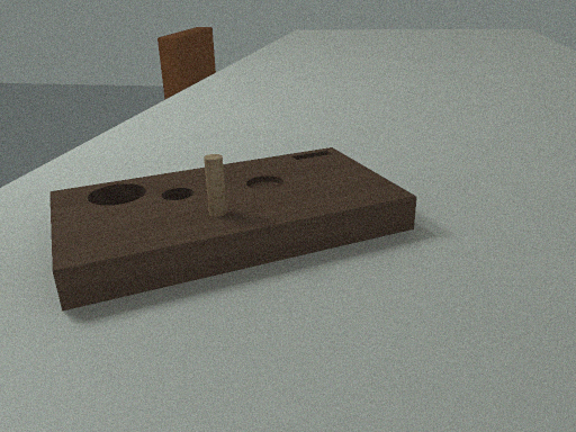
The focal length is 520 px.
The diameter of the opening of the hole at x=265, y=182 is 0.020 m.
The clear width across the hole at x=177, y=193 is 0.017 m.
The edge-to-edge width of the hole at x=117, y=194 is 0.029 m.
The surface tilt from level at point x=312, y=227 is 90°.
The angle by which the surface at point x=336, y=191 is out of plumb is 90°.
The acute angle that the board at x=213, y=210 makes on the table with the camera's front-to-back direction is 67°.
